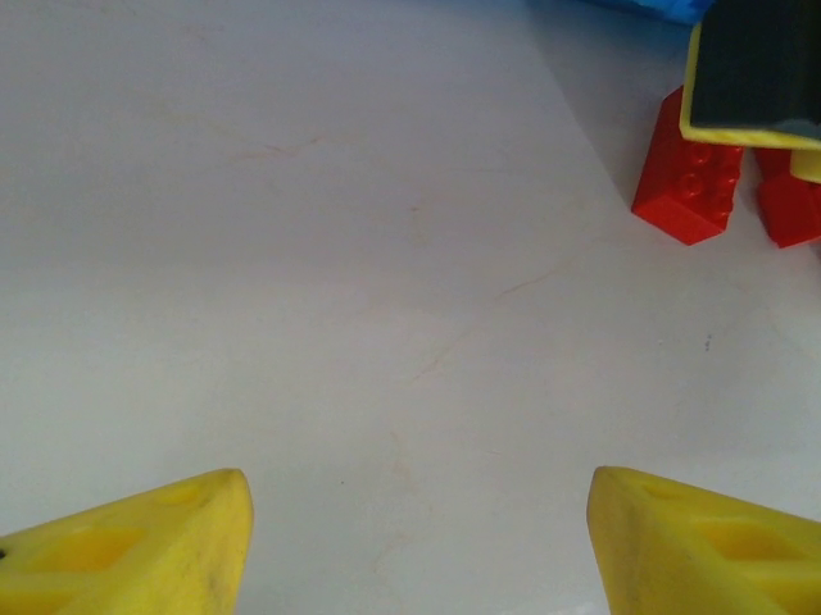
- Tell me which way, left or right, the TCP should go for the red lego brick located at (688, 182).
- Right.
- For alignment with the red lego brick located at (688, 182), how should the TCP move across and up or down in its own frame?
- Right 106 mm and up 31 mm.
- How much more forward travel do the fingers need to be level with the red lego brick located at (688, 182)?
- Roughly 129 mm.
